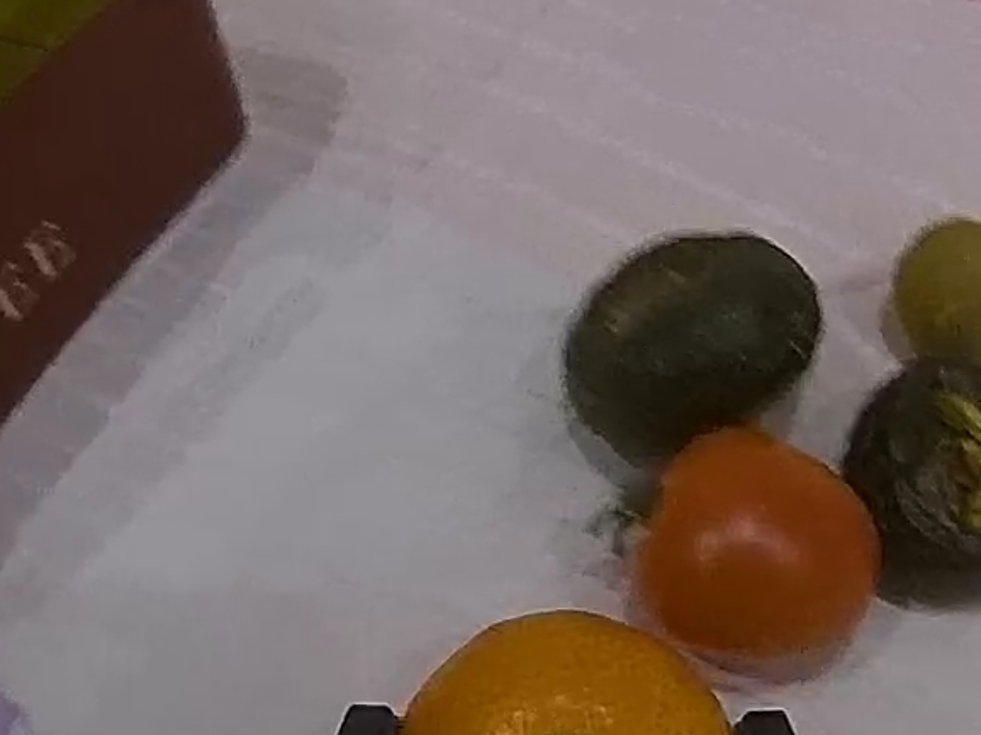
More than 0.01 m wide: is that true of the red tomato near <759, 552>? Reply YES or NO.
YES

For this image, determine the depth of the dark round fruit near <958, 469>. (in m)
0.143 m

Camera distance of the green fruit near <958, 277> in m?
0.163 m

